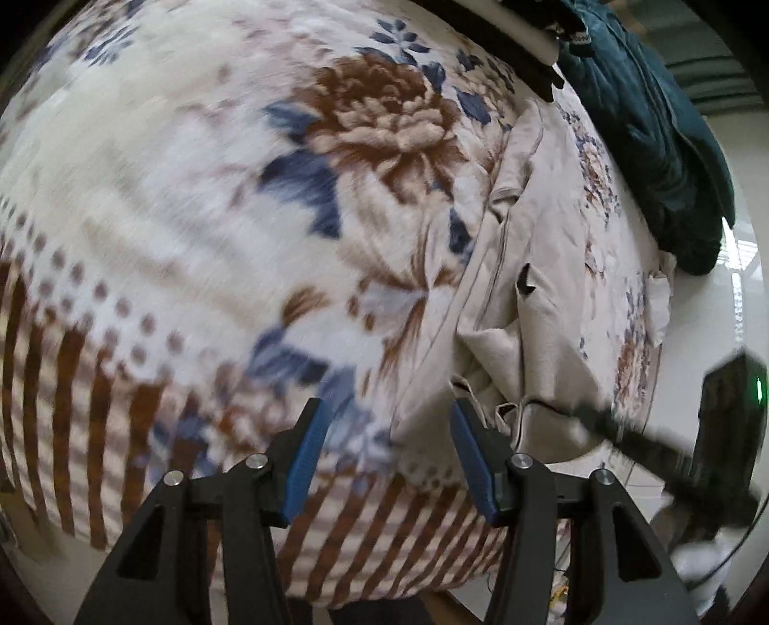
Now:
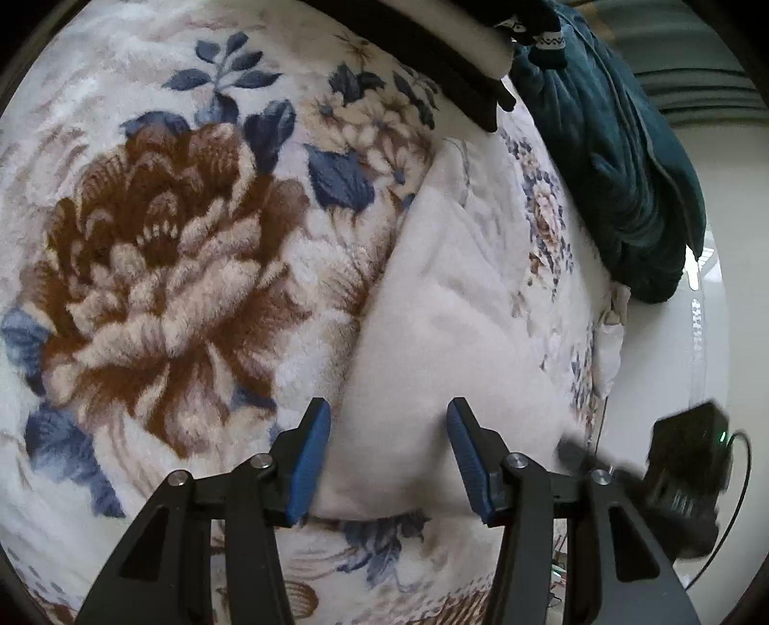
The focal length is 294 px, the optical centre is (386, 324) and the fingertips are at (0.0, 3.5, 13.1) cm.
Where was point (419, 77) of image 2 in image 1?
[500, 62]
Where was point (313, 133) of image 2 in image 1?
[455, 81]
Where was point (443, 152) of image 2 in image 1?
[525, 106]
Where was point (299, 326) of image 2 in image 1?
[464, 163]
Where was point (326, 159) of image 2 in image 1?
[464, 95]
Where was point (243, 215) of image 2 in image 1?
[432, 107]
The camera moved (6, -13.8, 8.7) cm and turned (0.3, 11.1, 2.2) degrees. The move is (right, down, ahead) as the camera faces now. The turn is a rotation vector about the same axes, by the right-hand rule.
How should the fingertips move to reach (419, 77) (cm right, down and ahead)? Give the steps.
Same point in image 1: (500, 62)
Lens distortion: too large to triangulate
Estimated depth: about 19.5 cm
Right of the camera: about 3.0 cm
Down from the camera: about -22.4 cm
From the fingertips = (right, down, depth) - fingertips = (3.0, -22.4, 19.5) - (0.0, 3.5, 13.1) = (3.0, -25.9, 6.4) cm
If I closed now, would that point be between the fingertips? no
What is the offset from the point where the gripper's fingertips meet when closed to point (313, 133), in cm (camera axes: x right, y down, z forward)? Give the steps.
Same point in image 1: (455, 81)
Lens distortion: too large to triangulate
Estimated depth: about 14.0 cm
Right of the camera: about -4.2 cm
Down from the camera: about -11.0 cm
From the fingertips = (right, down, depth) - fingertips = (-4.2, -11.0, 14.0) - (0.0, 3.5, 13.1) = (-4.2, -14.5, 0.9) cm
If I closed now, would that point be between the fingertips? no
